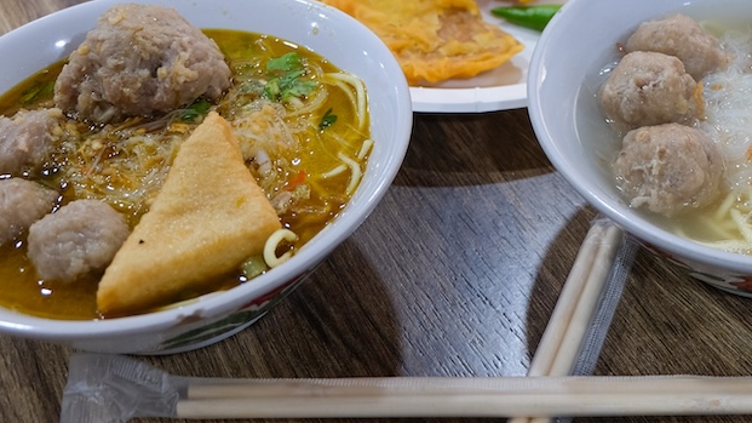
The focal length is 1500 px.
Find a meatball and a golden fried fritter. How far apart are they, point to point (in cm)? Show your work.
Meatball: at (141, 67), depth ≈ 48.1 cm
Golden fried fritter: at (406, 6), depth ≈ 60.2 cm
Offset in the image plane ≈ 8.3 cm
Depth offset = 60.2 - 48.1 = 12.1 cm
Total distance = sqrt(offset in the image plane^2 + depth offset^2) = sqrt(8.3^2 + 12.1^2) = 14.7 cm
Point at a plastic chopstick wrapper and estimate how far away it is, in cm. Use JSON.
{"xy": [476, 393], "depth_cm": 43.6}
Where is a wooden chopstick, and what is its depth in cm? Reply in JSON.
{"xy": [518, 394], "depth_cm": 43.5}
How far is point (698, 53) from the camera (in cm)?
50.6
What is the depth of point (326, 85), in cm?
49.9
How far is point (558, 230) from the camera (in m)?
0.503
